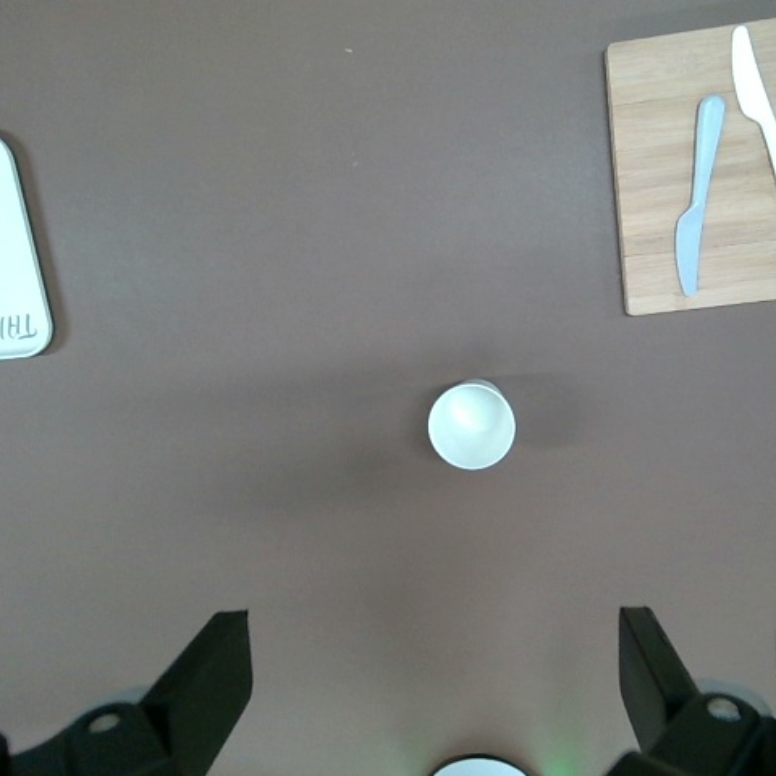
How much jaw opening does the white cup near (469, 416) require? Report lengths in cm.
7.7 centimetres
